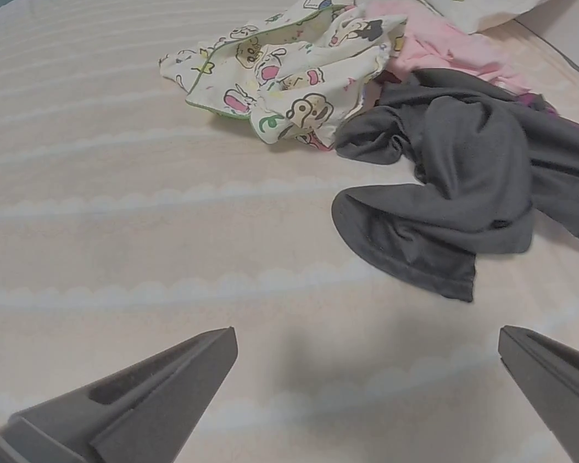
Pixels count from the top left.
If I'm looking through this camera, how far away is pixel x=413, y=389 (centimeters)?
15.2 cm

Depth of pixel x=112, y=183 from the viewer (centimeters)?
23.9 cm

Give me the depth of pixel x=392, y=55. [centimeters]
25.4 cm

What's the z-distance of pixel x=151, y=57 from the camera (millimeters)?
356 mm

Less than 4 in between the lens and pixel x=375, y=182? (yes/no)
no

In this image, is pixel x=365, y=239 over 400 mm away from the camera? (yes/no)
no

